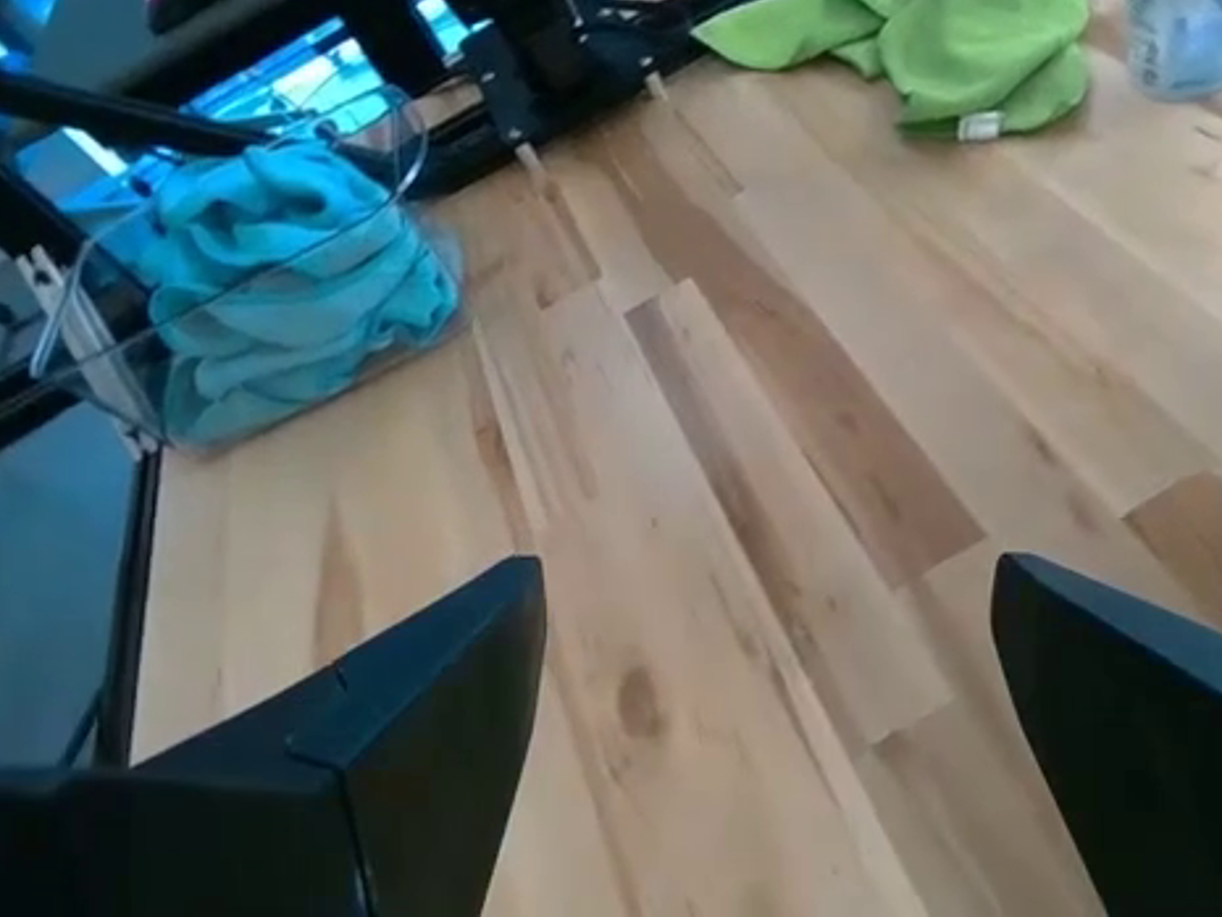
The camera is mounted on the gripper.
Verify: width of the cloth at <295, 274> > 10in? Reply YES or NO.
NO
What distance is there between the green towel at <965, 35> and the cloth at <295, 274>, in inches? No need to be exact. Number only.
16
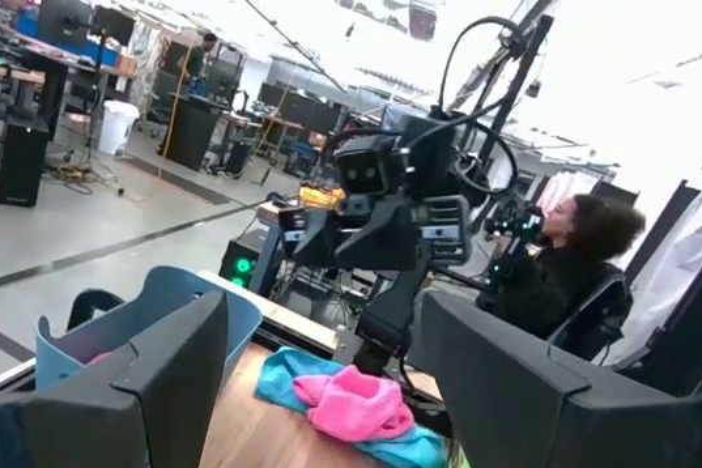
Verify: width of the pink towel at <360, 412> > 10in? Reply YES or NO.
NO
What distance is there between the pink towel at <360, 412> and the blue towel at <286, 364>, in inches? No need to be exact. Number only.
6
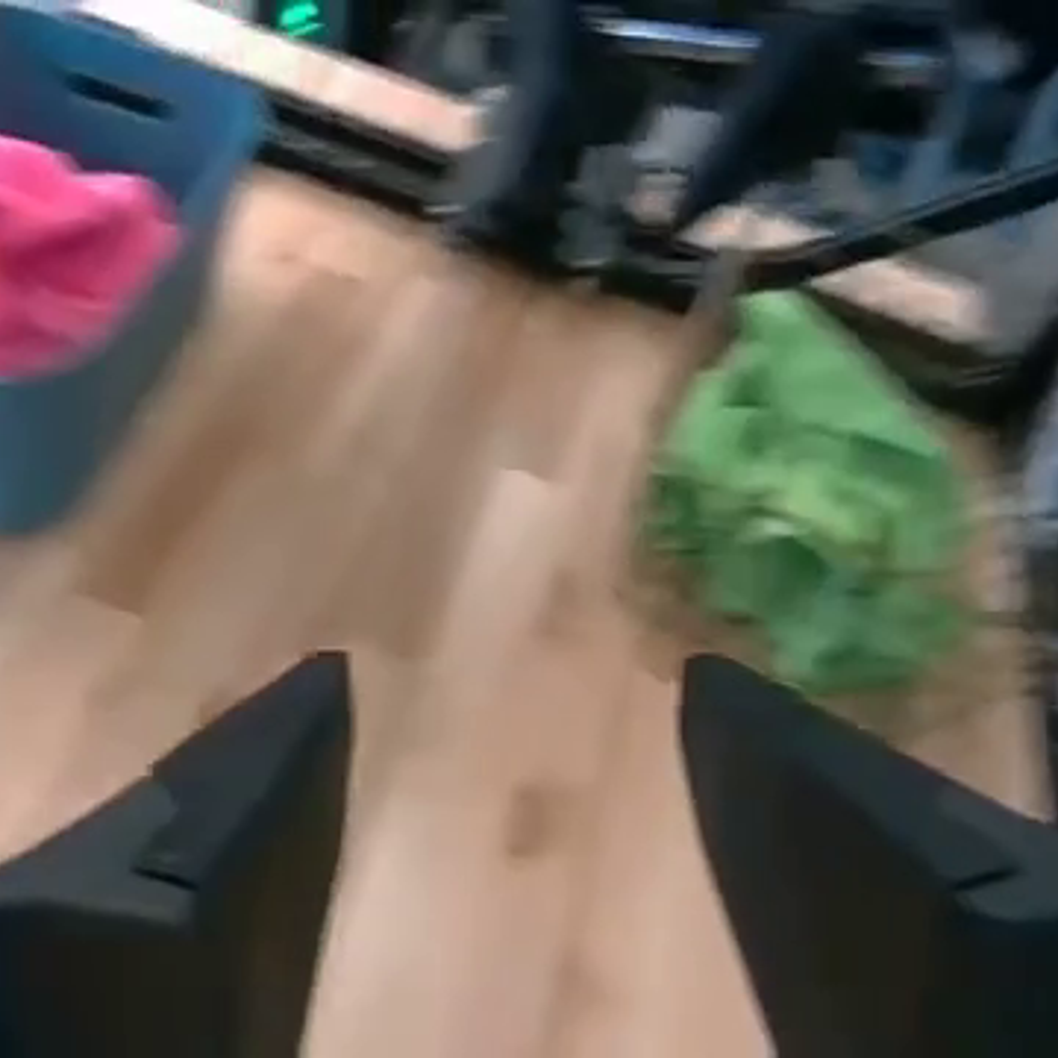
What distance is there between the cloth at <803, 504> and the pink towel at <27, 245>, in inches? No need to be exact. Number only.
15
